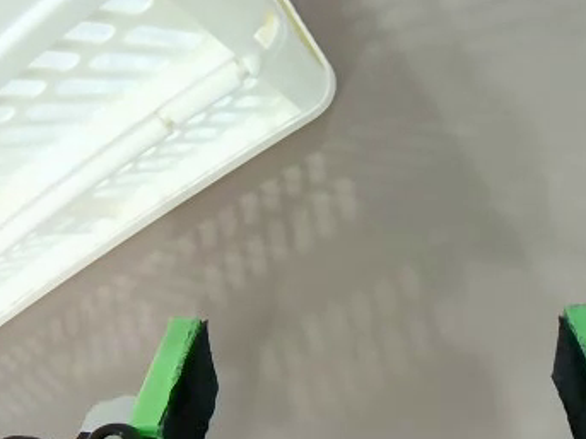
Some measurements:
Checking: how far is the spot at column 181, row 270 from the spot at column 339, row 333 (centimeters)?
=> 7.5 centimeters
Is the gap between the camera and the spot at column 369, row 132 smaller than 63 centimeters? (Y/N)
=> Y
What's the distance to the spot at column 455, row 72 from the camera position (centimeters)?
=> 24.6 centimeters
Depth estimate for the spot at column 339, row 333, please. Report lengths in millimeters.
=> 257 millimeters
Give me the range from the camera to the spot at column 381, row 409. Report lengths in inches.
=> 9.9 inches
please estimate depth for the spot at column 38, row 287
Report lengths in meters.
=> 0.279 meters
